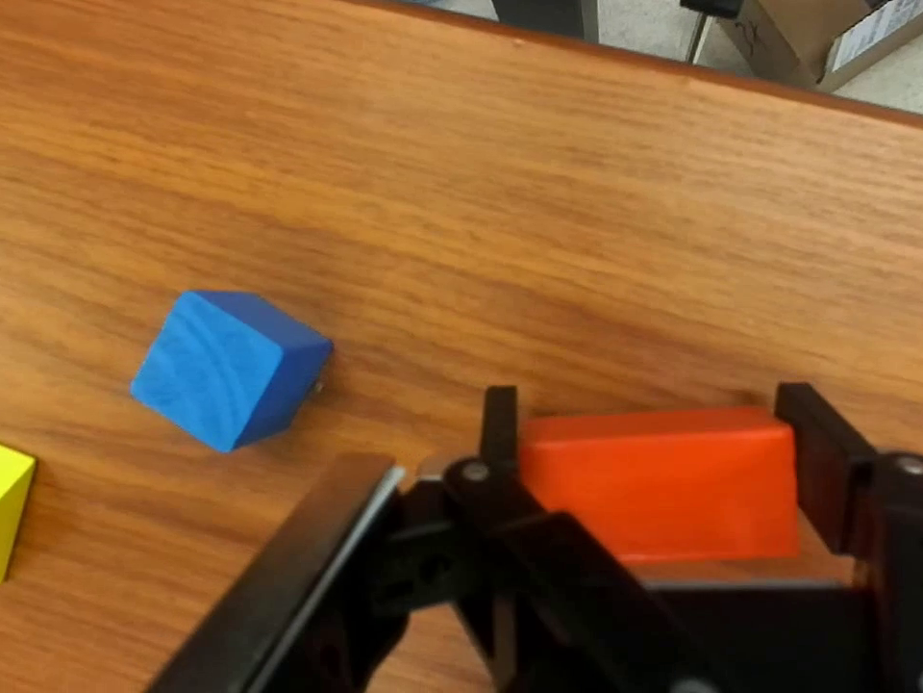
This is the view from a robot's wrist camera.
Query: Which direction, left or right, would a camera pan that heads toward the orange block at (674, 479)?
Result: right
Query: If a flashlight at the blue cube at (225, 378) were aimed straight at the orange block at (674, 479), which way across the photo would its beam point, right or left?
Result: right
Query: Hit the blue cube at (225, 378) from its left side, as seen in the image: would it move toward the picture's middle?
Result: yes
